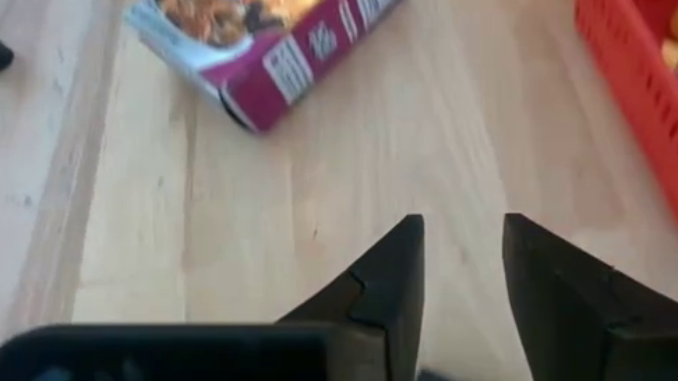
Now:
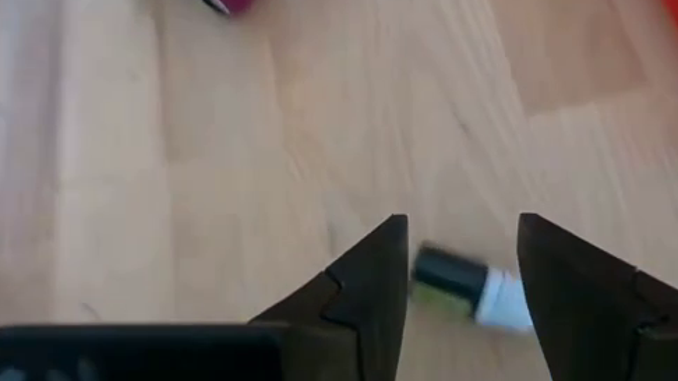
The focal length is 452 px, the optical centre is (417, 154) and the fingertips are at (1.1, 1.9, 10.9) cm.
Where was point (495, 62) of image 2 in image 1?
[493, 196]
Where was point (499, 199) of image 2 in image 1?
[493, 326]
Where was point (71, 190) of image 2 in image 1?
[89, 288]
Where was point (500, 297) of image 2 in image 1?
out of view
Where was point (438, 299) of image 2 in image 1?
out of view
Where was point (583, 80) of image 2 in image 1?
[570, 212]
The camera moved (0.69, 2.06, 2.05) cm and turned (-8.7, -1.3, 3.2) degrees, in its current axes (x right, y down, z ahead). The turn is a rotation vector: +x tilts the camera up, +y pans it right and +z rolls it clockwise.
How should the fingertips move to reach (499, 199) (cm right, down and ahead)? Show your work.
Same point in image 1: (493, 326)
Lens distortion: small
Without the rotation = (493, 326) rotated by (8.7, 1.3, -3.2) degrees = (507, 247)
Disparity in y = 247 − 199 = 48 px
Pixels from centre = 247 − 154 = 93 px
Depth = (focal length × move down − pixels from centre × move ahead) ÷ disparity = (452 × 2.06 − 93 × 2.05) ÷ 48 = (931.12 − 190.65) ÷ 48 = 740.47 ÷ 48 = 15.4 cm
Right of the camera = (x − centre x) × depth ÷ focal length = (499 − 417) × 15.4 ÷ 452 = 2.8 cm
Down from the camera = (y − centre y) × depth ÷ focal length = (199 − 154) × 15.4 ÷ 452 = 1.5 cm
From the fingertips = (right, down, depth) − fingertips = (2.8, 1.5, 15.4) − (1.1, 1.9, 10.9) = (1.7, -0.4, 4.5) cm
Would the fingertips close on that exact spot? no
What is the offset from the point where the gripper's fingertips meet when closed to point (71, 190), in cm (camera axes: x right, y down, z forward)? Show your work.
Same point in image 1: (89, 288)
Lens distortion: small
Without the rotation = (89, 288) rotated by (8.7, 1.3, -3.2) degrees = (121, 231)
Disparity in x = 121 − 71 = 50 px
Pixels from centre = 121 − 417 = -296 px
Depth = (focal length × move right − pixels from centre × move ahead) ÷ disparity = (452 × 0.69 − (-296) × 2.05) ÷ 50 = (311.88 − (-606.8)) ÷ 50 = 918.68 ÷ 50 = 18.4 cm
Right of the camera ≈ -14.3 cm
Down from the camera ≈ 1.5 cm
From the fingertips = (right, down, depth) − fingertips = (-14.3, 1.5, 18.4) − (1.1, 1.9, 10.9) = (-15.4, -0.4, 7.5) cm
Would the fingertips close on that exact spot? no
